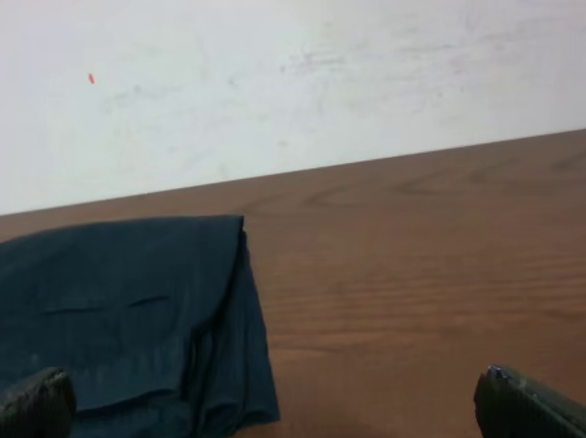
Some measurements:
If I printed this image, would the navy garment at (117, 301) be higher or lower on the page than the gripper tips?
higher

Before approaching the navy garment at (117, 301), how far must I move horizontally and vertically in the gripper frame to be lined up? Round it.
12 centimeters left, then 11 centimeters down

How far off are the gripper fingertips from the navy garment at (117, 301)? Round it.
25 centimeters

